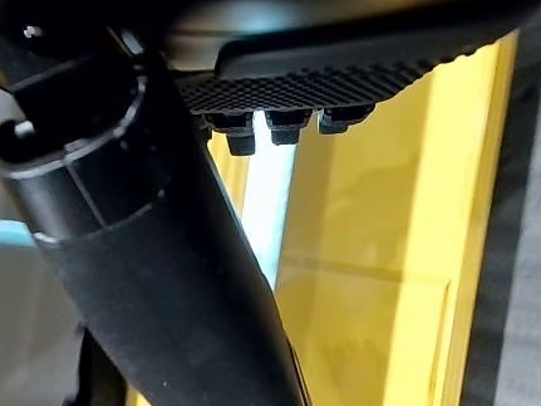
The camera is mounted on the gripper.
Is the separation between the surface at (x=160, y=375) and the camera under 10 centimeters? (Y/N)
Y

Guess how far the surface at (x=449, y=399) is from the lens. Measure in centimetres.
about 55.9 centimeters

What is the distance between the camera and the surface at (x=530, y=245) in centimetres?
about 65.6 centimeters

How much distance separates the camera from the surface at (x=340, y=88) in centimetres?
about 7.9 centimeters

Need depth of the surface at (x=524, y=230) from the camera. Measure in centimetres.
about 66.9 centimeters

